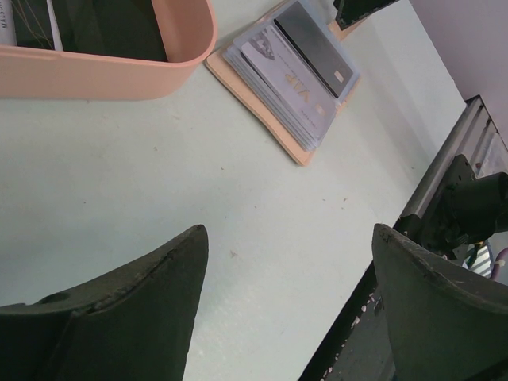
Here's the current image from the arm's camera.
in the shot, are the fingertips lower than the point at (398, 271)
No.
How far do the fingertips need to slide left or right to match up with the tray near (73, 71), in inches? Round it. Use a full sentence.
Relative to the jaws, the side-to-side position of the tray near (73, 71) is 4 inches to the left.
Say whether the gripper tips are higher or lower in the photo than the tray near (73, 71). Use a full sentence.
The gripper tips are lower in the photo.
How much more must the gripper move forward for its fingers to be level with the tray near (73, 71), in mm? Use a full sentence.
To be level with the tray near (73, 71), the gripper must still advance 51 millimeters.
